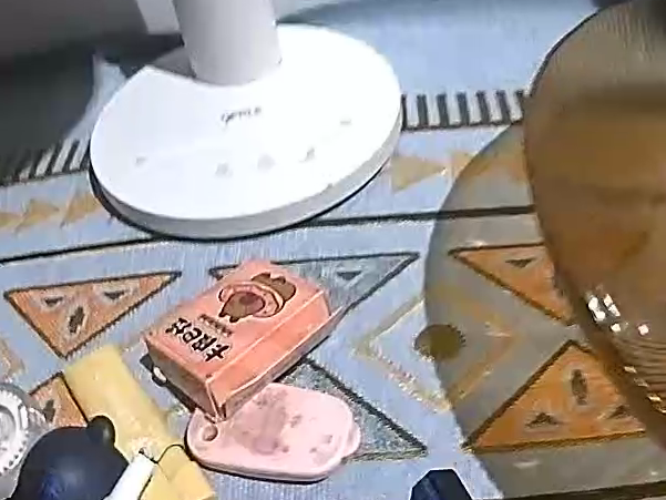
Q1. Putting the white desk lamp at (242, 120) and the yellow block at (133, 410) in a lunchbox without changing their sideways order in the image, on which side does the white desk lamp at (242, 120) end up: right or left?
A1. right

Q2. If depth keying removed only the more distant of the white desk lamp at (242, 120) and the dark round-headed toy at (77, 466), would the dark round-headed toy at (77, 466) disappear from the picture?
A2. no

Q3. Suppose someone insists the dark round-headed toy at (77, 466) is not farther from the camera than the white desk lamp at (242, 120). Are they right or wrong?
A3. right

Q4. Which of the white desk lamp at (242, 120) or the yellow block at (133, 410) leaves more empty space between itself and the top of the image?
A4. the yellow block

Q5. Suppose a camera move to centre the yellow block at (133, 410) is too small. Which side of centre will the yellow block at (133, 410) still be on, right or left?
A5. left

